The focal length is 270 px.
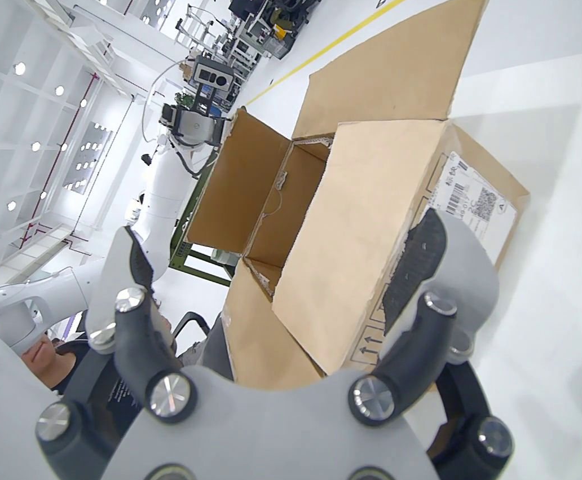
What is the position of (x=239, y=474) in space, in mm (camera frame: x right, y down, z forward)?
(-9, 42, 50)

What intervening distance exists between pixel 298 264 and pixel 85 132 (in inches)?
303.35

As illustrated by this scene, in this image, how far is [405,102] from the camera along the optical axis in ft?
0.782

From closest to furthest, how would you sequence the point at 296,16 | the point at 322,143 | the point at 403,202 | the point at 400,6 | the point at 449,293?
the point at 449,293, the point at 403,202, the point at 322,143, the point at 400,6, the point at 296,16

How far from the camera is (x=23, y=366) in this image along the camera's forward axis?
353 mm

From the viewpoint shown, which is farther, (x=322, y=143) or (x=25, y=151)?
(x=25, y=151)

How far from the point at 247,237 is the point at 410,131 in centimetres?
33.4

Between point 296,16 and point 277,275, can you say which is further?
point 296,16

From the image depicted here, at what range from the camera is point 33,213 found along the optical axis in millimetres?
5623

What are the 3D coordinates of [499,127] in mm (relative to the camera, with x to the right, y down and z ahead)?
(266, -142, 321)

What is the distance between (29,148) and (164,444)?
7392 millimetres

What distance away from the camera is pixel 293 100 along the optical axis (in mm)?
2876

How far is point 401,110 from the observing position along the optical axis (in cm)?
24.2

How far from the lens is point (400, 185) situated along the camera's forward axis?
0.223m

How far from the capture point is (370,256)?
23.1 cm

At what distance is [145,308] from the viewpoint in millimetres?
78

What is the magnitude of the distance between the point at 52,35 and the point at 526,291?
710.4 centimetres

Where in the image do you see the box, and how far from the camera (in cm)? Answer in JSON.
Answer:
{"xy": [382, 178], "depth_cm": 24.0}
